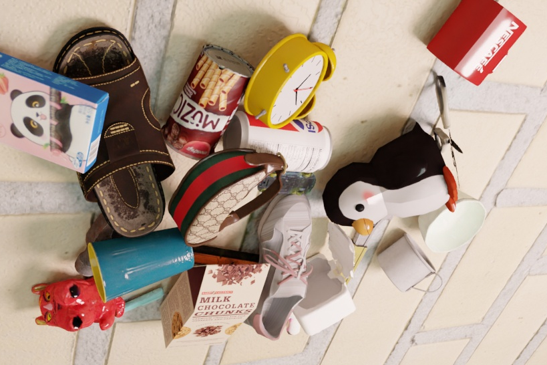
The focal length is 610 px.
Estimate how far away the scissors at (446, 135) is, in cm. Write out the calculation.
Edge pixels: (431, 72), (458, 186)
Real size across the view ≈ 16.7 cm
Size in the image = √((458 − 431)² + (186 − 72)²) = 117 px
Distance from the camera = focal length × real size / size in the image = 610 × 16.7 / 117 = 87.1 cm
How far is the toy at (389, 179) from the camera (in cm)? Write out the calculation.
Edge pixels: (326, 216), (441, 148)
Real size across the view ≈ 19.6 cm
Size in the image = √((441 − 326)² + (216 − 148)²) = 134 px
Distance from the camera = focal length × real size / size in the image = 610 × 19.6 / 134 = 89.2 cm
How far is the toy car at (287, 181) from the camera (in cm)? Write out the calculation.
Edge pixels: (259, 183), (315, 183)
Real size across the view ≈ 8.1 cm
Size in the image = 315 − 259 = 56 px
Distance from the camera = focal length × real size / size in the image = 610 × 8.1 / 56 = 88.2 cm
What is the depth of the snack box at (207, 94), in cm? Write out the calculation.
Edge pixels: (232, 52), (181, 154)
Real size across the view ≈ 13.6 cm
Size in the image = √((232 − 181)² + (154 − 52)²) = 114 px
Distance from the camera = focal length × real size / size in the image = 610 × 13.6 / 114 = 72.8 cm
